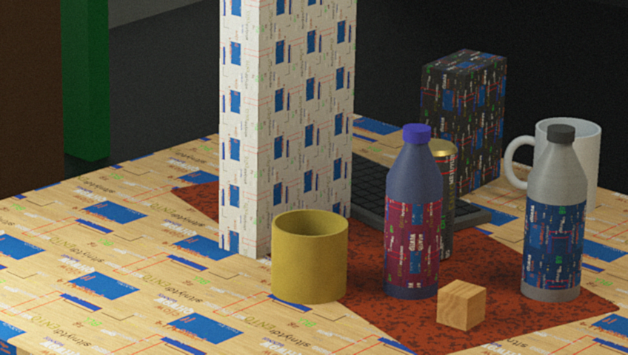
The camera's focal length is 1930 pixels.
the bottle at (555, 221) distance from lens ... 2.06 m
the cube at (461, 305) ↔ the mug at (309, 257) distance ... 0.17 m
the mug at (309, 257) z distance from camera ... 2.05 m
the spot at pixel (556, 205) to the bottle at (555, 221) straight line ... 0.02 m
